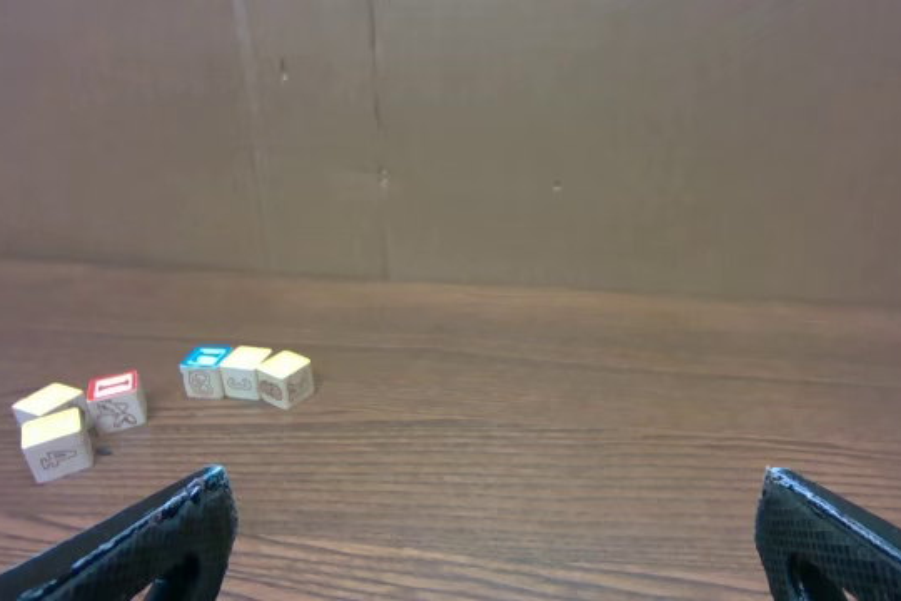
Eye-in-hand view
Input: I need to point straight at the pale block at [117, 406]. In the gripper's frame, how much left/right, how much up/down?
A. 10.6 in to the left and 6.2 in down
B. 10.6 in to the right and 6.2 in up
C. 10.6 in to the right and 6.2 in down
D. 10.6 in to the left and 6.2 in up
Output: A.
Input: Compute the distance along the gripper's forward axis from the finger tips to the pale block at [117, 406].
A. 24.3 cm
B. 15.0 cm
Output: A.
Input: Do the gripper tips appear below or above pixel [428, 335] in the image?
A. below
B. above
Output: A.
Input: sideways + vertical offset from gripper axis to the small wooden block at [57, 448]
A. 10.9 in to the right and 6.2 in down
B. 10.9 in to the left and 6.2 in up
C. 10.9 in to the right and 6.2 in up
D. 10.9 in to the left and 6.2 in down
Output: D.
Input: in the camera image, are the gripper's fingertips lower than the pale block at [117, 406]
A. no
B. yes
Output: B.
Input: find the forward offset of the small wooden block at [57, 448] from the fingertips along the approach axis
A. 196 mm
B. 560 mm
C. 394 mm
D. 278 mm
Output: A.
